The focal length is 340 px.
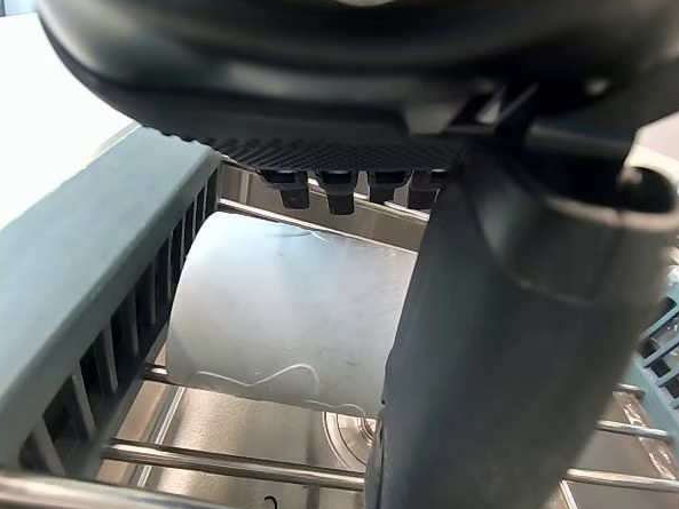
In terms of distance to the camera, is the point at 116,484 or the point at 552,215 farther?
the point at 116,484

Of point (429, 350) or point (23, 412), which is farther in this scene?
point (23, 412)

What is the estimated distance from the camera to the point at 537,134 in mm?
45

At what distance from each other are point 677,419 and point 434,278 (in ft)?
0.956

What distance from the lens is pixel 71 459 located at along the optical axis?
0.108 metres

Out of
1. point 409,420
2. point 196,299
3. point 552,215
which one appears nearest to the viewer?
point 552,215

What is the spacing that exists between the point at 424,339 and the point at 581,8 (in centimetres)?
4.9

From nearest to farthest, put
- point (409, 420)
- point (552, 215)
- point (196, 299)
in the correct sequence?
point (552, 215)
point (409, 420)
point (196, 299)

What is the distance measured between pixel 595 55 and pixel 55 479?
11.7 centimetres

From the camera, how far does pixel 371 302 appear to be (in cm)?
12.4

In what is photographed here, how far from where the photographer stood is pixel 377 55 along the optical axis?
43 millimetres

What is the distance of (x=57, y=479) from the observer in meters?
0.070

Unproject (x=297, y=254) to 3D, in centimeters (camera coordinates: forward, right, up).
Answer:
(12.6, -1.5, 0.0)

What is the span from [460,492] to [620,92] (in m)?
0.070

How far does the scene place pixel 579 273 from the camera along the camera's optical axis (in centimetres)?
4.1

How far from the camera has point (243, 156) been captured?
0.229ft

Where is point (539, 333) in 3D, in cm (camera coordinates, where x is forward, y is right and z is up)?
(4.4, 2.7, -1.0)

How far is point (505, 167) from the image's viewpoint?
0.046m

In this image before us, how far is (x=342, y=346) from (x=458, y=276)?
0.250 ft

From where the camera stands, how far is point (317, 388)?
121 mm

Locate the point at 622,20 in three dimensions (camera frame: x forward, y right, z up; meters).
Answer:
(0.038, 0.032, 0.027)

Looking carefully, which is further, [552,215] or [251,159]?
[251,159]
